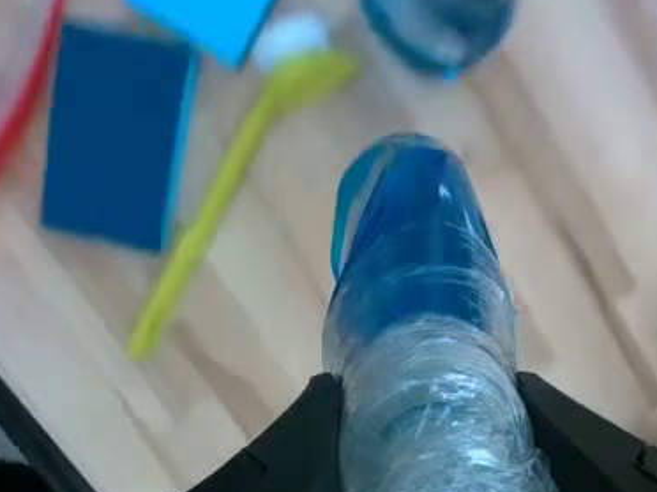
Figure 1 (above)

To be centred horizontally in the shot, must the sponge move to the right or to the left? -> right
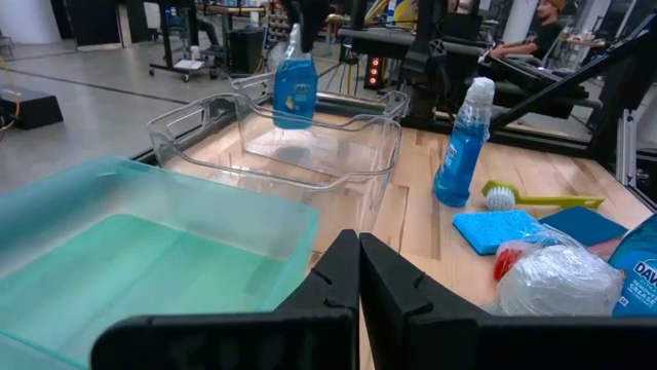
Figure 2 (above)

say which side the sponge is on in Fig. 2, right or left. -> right
